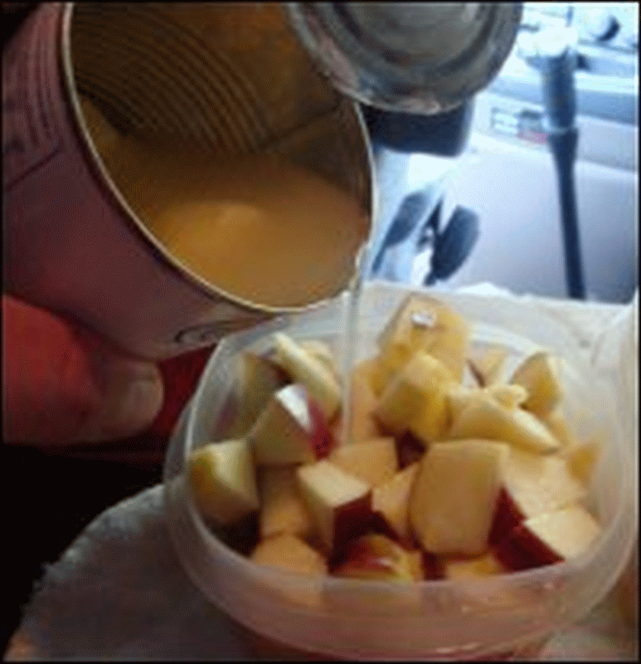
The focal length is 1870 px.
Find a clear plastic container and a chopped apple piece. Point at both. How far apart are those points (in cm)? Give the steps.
Clear plastic container: at (424, 602), depth ≈ 47.1 cm
Chopped apple piece: at (502, 427), depth ≈ 50.3 cm
Gap across the image ≈ 4.8 cm
Depth gap = 50.3 - 47.1 = 3.2 cm
Straight-line distance = √(gap across the image² + depth gap²) = √(4.8² + 3.2²) = 5.8 cm
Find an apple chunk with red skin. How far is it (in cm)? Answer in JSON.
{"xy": [457, 495], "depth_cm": 49.2}
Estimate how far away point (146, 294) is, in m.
0.340
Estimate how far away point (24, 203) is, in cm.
33.5
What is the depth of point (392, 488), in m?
0.504
